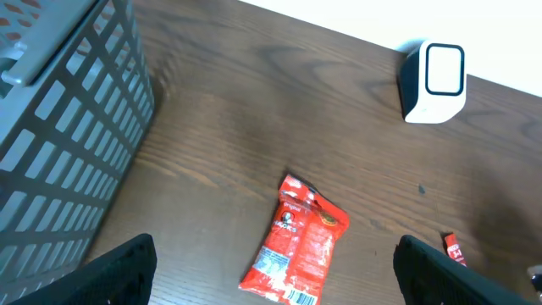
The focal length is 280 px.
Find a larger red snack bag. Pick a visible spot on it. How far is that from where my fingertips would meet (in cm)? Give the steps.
Where the fingertips would meet: at (270, 250), depth ~ 9.5 cm
Larger red snack bag: at (298, 250), depth ~ 36.9 cm
Ahead = object depth - fingertip depth = 36.9 - 9.5 = 27.4 cm
Right of the fingertips ~ 3.5 cm
Down from the fingertips ~ 9.7 cm
Distance = sqrt(ahead**2 + right**2 + down**2) = sqrt(27.4**2 + 3.5**2 + 9.7**2) = 29.3 cm
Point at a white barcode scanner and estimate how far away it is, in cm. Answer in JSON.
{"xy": [434, 80], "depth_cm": 44.6}
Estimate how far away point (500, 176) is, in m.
0.497
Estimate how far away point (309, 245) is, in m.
0.373
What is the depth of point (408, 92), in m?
0.482
